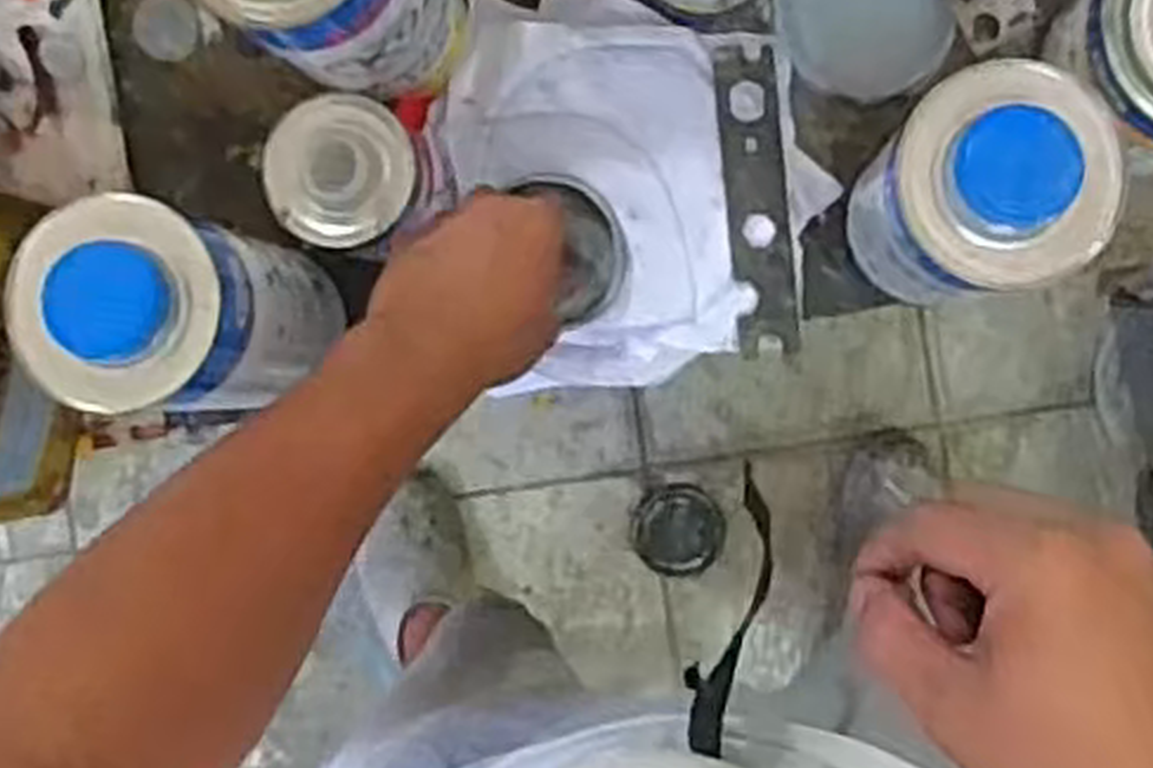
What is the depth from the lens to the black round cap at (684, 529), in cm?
141.5
